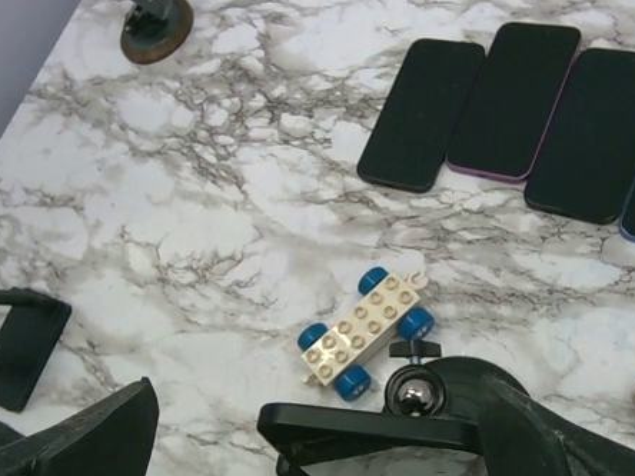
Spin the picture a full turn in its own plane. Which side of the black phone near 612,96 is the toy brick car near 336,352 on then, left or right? Left.
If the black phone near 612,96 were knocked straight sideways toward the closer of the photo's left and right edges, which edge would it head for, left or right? Right.
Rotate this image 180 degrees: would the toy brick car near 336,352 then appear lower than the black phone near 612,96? No.
